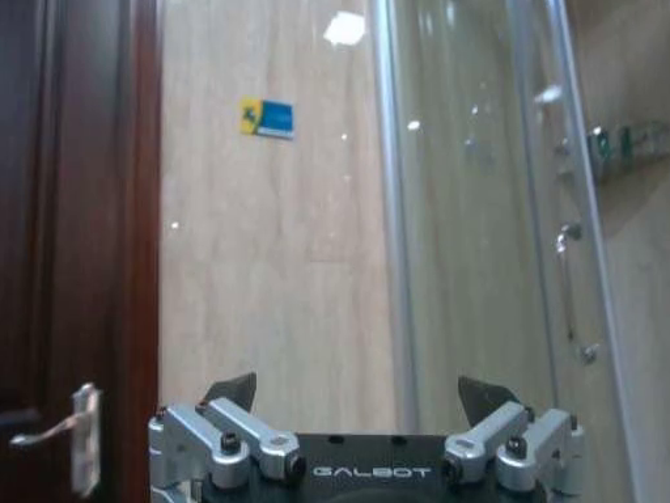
Tell me how far into the scene point (x=666, y=106) sits, measured from the camera.
A: 93 inches
B: 48 inches
C: 24 inches
B

Tell me how far into the scene point (x=244, y=275) sits, measured from the camera.
A: 13 inches
B: 21 inches
C: 33 inches
D: 52 inches
C

Tell me how far into the scene point (x=68, y=405) sits, measured from the camera.
A: 72 inches
B: 19 inches
C: 30 inches
D: 47 inches
C

Tell me how far into the scene point (x=363, y=72) sits, measured from the camera.
A: 157 inches
B: 79 inches
C: 310 inches
D: 40 inches
D

Tell me how far into the scene point (x=501, y=339) sits, measured from the camera.
A: 28 inches
B: 61 inches
C: 13 inches
D: 133 inches
A

Tell me how far into the scene point (x=160, y=118) sits, measured from the camera.
A: 32 inches
B: 20 inches
A

What's the spatial distance between point (x=244, y=275) and point (x=501, y=339)?
A: 27 inches
B: 19 inches
B

Find the distance between point (x=640, y=359) and the camera.
A: 49 inches
B: 86 inches
A

